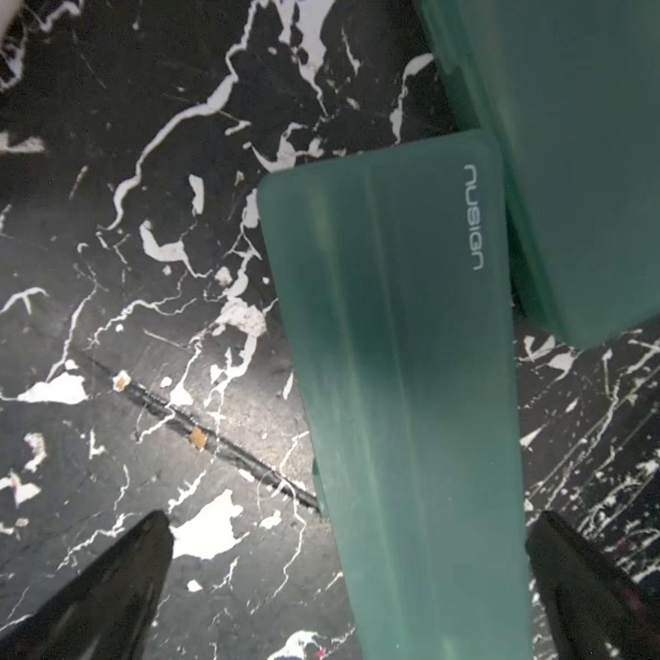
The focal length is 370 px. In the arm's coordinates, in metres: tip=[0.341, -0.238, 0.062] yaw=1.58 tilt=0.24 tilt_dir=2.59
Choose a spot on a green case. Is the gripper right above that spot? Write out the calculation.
Green case: at (381, 225)
Going straight down, the gripper lands at: (344, 470)
Error right in the picture ≈ 0.011 m
Error up in the picture ≈ 0.072 m
Picture right, in the arm's axes = (cos(yaw), sin(yaw)) = (cos(1.58), sin(1.58)) = (-0.009, 1.000)
Picture up, in the arm's axes = (-sin(yaw), cos(yaw)) = (-1.000, -0.009)
Move = error right × picture right + error up × picture up = 0.011 × (-0.009, 1.000) + 0.072 × (-1.000, -0.009) = (-0.072, 0.010) m
Target = tip + move = (0.341, -0.238) + (-0.072, 0.010) = (0.269, -0.228) m
Length of the move = √((-0.072)² + 0.010²) = 0.073 m
Lined up (within 0.02 m)? 0.073 ≥ 0.02, so no
